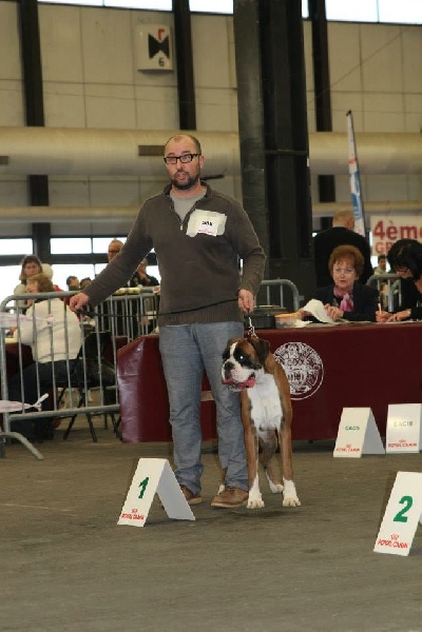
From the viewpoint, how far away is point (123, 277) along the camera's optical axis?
345 inches

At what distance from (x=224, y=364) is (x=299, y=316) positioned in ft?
12.3

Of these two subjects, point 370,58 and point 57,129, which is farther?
point 370,58

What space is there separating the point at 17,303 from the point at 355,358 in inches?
145

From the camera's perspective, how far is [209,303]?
8356mm

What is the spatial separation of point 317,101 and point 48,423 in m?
18.2

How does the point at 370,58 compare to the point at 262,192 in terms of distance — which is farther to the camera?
the point at 370,58

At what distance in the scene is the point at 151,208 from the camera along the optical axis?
8524mm

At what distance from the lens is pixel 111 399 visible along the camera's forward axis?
15.5 meters

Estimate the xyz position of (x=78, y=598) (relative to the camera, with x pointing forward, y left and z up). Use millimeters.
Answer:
(5809, 403, -863)

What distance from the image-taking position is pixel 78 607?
18.5ft

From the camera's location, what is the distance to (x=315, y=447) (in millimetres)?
12120

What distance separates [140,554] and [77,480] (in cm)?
354

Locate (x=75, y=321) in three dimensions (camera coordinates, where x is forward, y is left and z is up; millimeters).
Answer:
(14101, 1002, -43)

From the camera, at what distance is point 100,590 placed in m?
5.99

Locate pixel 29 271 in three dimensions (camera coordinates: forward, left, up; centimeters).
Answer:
(1716, 164, 40)

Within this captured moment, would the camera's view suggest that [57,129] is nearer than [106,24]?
Yes

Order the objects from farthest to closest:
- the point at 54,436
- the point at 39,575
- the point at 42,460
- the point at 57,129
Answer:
the point at 57,129 > the point at 54,436 > the point at 42,460 > the point at 39,575

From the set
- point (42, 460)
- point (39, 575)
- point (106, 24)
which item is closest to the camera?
point (39, 575)

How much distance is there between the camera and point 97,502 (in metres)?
9.08

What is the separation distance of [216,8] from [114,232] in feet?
13.3

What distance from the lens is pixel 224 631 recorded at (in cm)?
506

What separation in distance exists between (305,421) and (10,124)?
17064 millimetres
